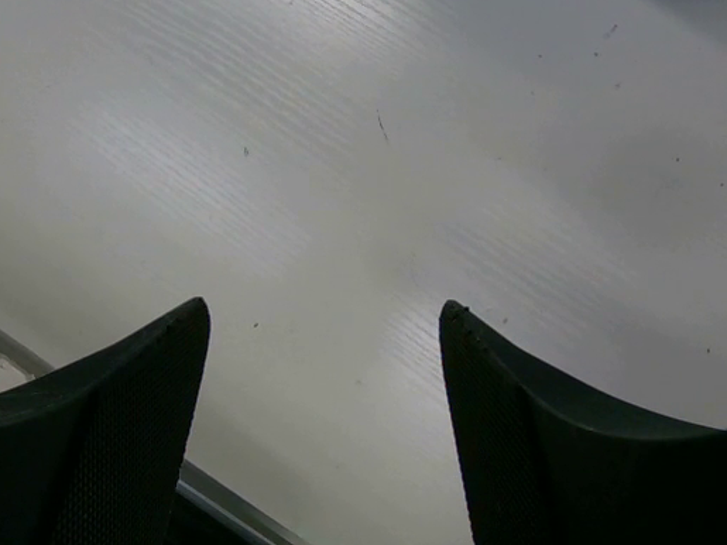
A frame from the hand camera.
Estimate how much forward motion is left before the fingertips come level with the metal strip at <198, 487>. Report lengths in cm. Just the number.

2.4

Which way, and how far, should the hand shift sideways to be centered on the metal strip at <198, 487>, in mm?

left: 88

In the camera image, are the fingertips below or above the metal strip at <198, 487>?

above

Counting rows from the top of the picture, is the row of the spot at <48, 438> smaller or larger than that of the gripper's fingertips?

larger

